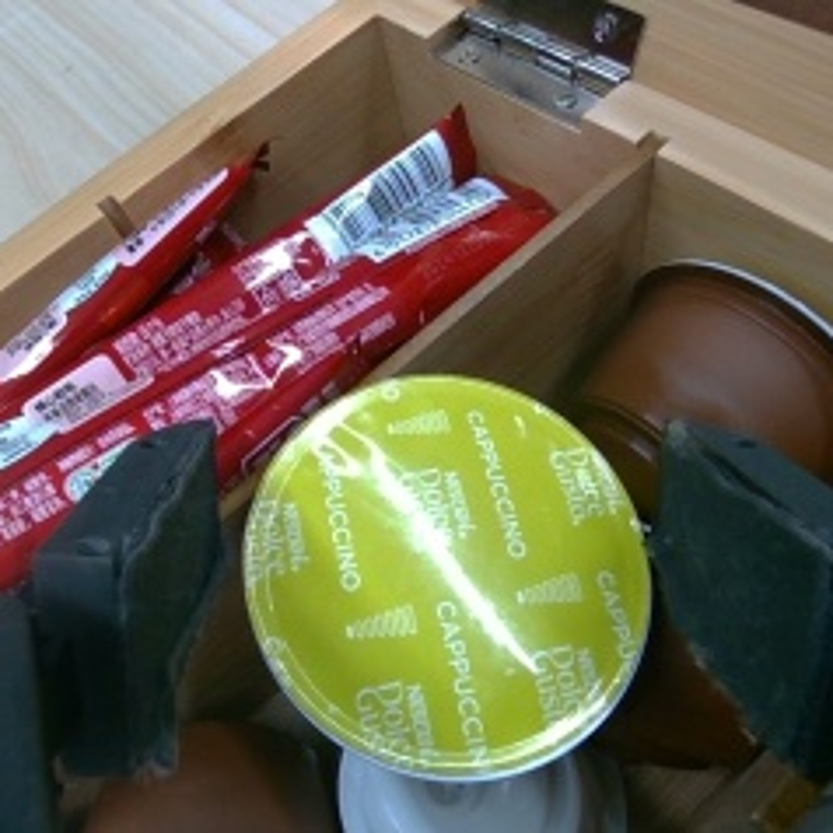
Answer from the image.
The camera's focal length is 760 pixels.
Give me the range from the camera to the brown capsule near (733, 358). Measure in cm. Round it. Depth: 12 cm.
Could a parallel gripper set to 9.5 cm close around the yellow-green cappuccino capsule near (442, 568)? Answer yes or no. Yes
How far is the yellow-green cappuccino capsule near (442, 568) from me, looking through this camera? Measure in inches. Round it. Estimated at 4 in.
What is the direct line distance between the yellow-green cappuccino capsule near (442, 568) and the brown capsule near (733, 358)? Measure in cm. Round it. Straight line: 6 cm.
